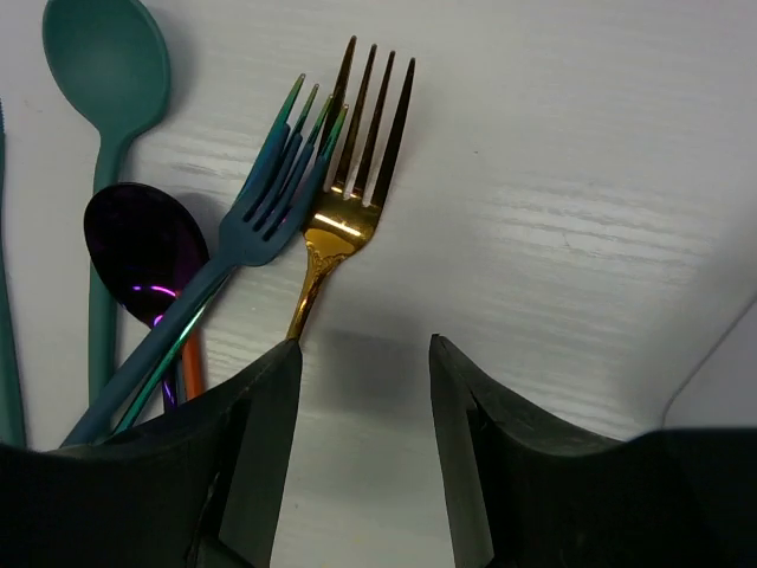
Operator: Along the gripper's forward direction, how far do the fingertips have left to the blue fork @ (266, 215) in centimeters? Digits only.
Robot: 4.1
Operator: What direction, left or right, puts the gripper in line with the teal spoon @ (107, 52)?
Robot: left
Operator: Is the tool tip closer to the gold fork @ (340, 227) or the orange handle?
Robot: gold fork
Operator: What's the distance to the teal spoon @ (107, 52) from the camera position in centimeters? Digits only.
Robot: 15.2
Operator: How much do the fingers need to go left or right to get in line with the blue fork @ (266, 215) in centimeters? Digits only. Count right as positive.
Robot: -3.4
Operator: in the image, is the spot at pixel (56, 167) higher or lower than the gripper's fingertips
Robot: higher
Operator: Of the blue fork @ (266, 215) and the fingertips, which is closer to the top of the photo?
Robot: the blue fork @ (266, 215)
